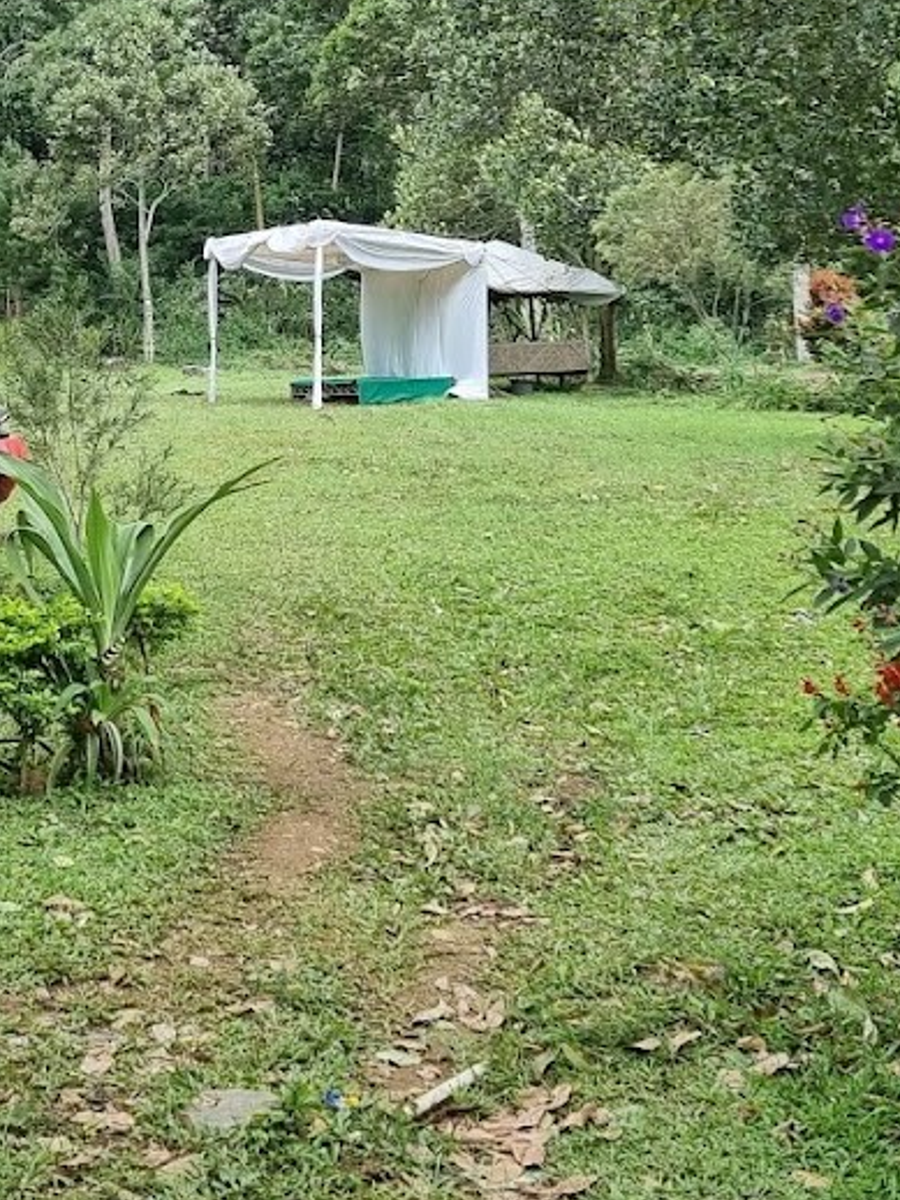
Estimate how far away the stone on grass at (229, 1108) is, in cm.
298.8
